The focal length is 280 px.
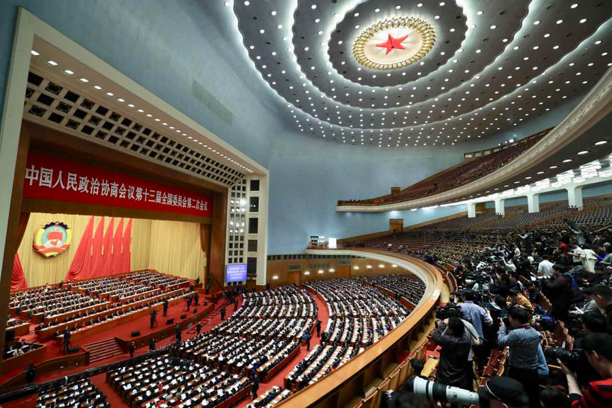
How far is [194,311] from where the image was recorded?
558 inches

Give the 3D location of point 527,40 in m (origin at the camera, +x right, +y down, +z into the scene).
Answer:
(8.74, -6.46, 10.99)

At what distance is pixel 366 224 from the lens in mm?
25875

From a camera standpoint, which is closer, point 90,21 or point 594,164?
point 90,21

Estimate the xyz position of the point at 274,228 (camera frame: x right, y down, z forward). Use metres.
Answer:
(-2.48, 1.95, 21.84)

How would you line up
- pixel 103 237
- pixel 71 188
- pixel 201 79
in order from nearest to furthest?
pixel 71 188 → pixel 201 79 → pixel 103 237

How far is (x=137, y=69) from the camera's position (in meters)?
8.70

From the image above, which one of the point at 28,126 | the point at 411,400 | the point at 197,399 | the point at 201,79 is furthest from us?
the point at 201,79

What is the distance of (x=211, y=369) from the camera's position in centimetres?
857

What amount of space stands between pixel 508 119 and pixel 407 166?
849 cm

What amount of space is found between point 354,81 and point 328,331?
12125 millimetres

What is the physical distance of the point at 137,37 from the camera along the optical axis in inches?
336

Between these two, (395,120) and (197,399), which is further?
(395,120)

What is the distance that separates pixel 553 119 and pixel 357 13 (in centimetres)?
1686

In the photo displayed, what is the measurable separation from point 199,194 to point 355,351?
518 inches

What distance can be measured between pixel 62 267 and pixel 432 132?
26.6 m

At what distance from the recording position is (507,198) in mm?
22938

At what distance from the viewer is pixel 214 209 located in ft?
60.4

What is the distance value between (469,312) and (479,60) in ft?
44.7

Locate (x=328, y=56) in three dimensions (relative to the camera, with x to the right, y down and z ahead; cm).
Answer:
(100, -669, 1259)

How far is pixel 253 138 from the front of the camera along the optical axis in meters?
17.4

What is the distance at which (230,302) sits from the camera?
651 inches

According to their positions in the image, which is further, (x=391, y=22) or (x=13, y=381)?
(x=391, y=22)
